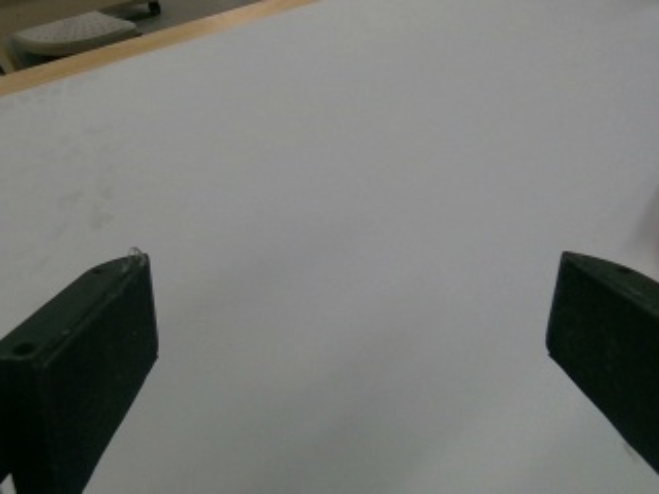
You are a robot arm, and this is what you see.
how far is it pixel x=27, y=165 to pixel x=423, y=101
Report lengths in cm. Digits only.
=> 26
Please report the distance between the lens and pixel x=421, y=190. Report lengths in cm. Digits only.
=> 25
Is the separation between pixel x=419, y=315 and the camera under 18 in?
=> yes
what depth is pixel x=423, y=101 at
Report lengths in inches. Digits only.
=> 12
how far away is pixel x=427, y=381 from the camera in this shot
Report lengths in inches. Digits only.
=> 7
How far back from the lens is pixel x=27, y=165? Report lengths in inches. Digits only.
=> 11
